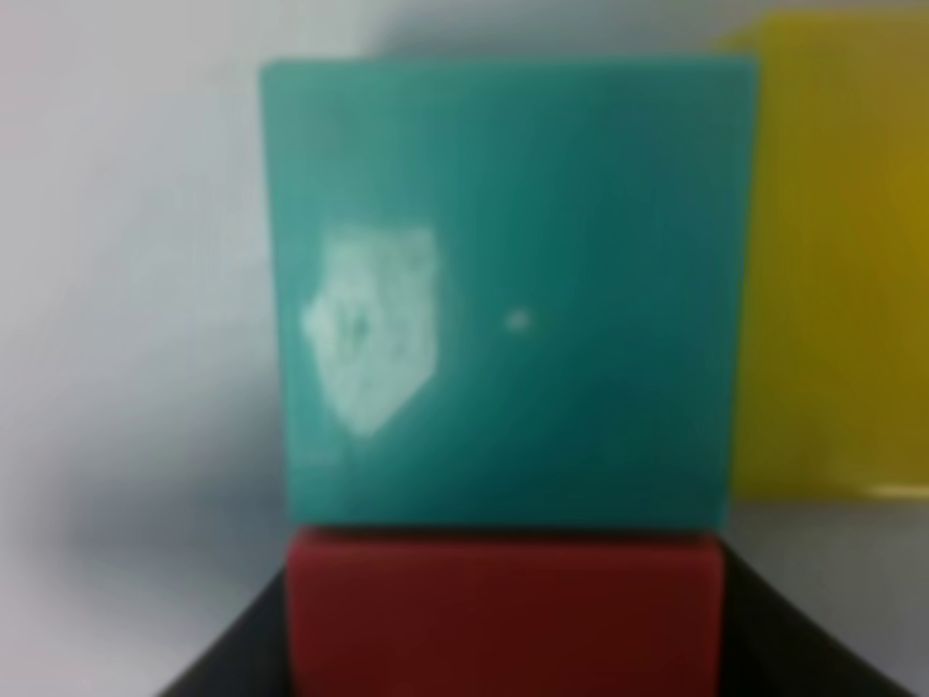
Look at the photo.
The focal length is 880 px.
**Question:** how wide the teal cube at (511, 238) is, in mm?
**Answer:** 45 mm

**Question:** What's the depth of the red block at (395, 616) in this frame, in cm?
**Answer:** 9.2 cm

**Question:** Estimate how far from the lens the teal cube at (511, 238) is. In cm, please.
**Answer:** 8.5 cm

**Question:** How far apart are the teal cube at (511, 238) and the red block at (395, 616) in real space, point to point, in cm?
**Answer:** 4.1 cm

